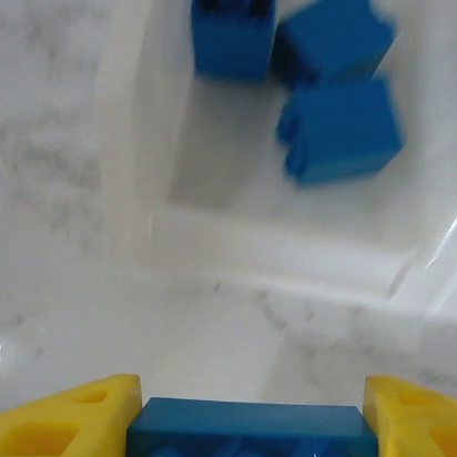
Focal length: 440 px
Q1. How wide does the blue brick at (341, 128) measure?
A1. My estimate is 4.7 cm.

Q2. Based on this photo, what's the distance between the small blue lego at (333, 39) and the blue brick at (341, 128)?
A2. Roughly 3.7 cm in a straight line.

